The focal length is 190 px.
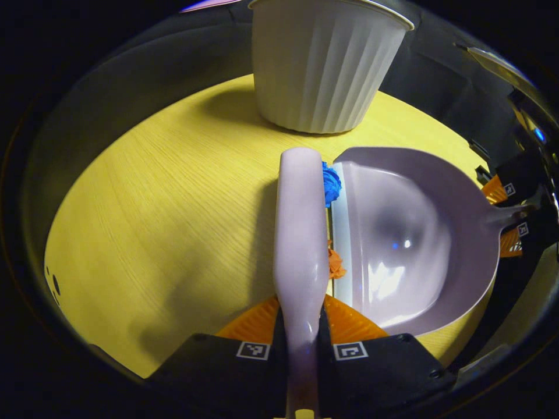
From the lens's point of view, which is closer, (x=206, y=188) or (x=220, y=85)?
(x=206, y=188)

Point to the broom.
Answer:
(299,232)

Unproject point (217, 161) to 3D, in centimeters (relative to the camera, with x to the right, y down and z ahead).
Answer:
(-7.5, -6.5, 20.7)

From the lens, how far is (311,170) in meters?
0.132

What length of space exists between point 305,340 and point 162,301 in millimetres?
140

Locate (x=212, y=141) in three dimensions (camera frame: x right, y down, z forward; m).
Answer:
(-0.092, -0.102, 0.224)

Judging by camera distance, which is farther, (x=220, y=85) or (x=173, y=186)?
(x=220, y=85)

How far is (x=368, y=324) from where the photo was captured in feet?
0.267

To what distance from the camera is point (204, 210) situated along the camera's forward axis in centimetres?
17.7

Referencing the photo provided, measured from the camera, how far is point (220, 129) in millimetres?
238

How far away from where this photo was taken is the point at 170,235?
0.164m

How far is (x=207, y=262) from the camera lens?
0.153 metres

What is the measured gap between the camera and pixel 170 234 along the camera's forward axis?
165mm

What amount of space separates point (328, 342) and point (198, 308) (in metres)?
0.118

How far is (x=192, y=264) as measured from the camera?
0.152m

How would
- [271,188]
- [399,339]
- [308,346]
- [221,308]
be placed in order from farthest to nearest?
[271,188]
[221,308]
[308,346]
[399,339]

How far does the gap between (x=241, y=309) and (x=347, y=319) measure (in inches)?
3.46

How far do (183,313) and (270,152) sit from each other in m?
0.218
